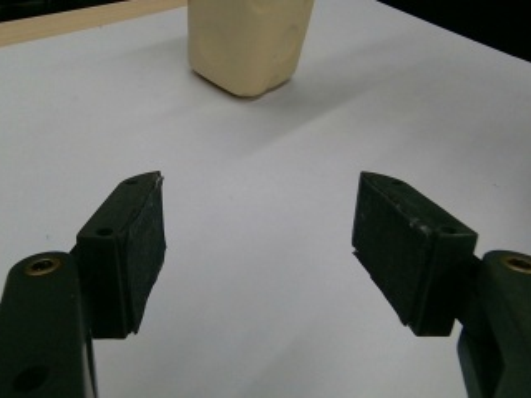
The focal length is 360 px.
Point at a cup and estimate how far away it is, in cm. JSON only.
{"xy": [251, 42], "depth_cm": 26.9}
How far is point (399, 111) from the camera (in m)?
0.33
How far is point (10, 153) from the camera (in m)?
0.24
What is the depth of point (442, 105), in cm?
34.9
